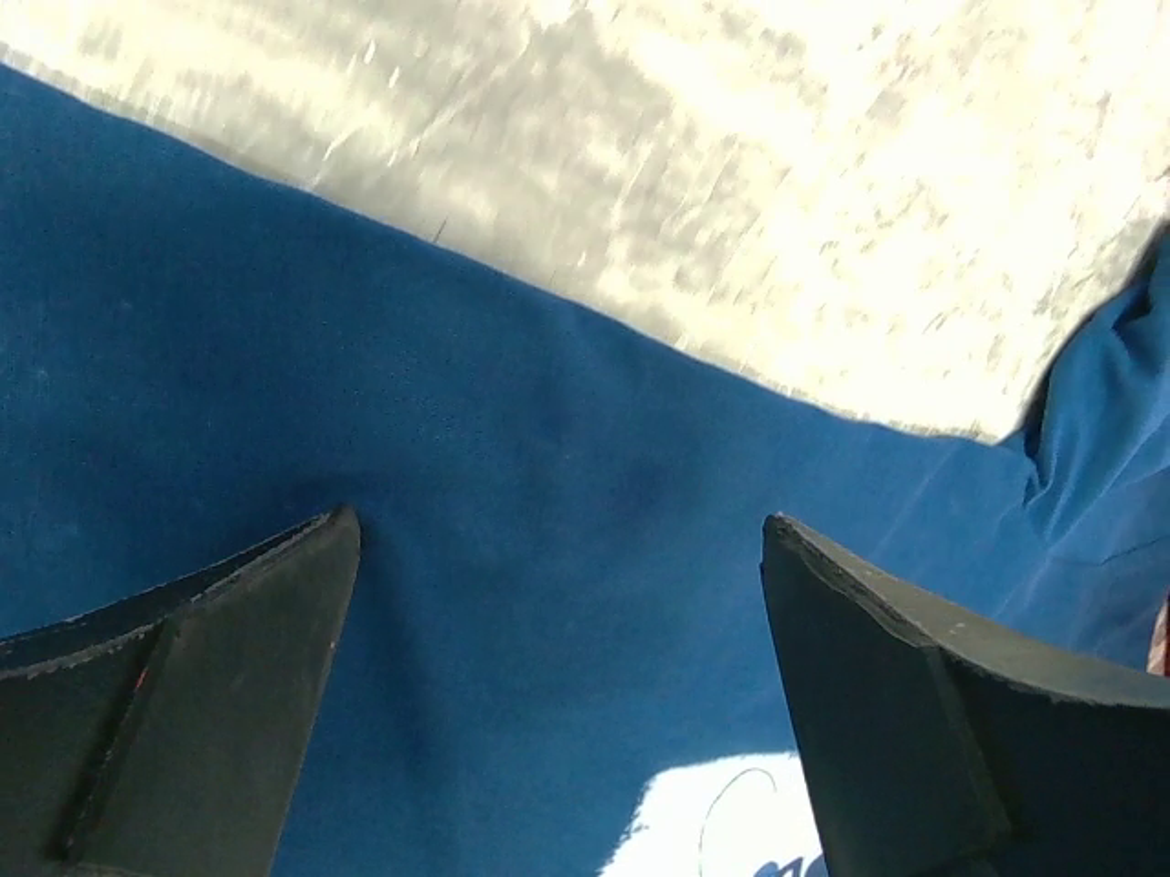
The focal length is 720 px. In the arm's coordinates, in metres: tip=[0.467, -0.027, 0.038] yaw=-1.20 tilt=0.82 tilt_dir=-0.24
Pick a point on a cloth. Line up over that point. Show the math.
Cloth: at (238, 357)
Spot straight below the gripper: (508, 498)
Offset right in the picture ~ -0.055 m
Offset up in the picture ~ 0.036 m
Picture right, in the arm's axes = (cos(yaw), sin(yaw)) = (cos(-1.20), sin(-1.20)) = (0.362, -0.932)
Picture up, in the arm's axes = (-sin(yaw), cos(yaw)) = (0.932, 0.362)
Move = offset right * picture right + offset up * picture up = -0.055 * (0.362, -0.932) + 0.036 * (0.932, 0.362) = (0.014, 0.064) m
Goal = tip + move = (0.467, -0.027) + (0.014, 0.064) = (0.481, 0.037) m
Distance to move = sqrt(0.014**2 + 0.064**2) = 0.066 m
Already lined up (within 0.02 m)? 0.066 >= 0.02, so no
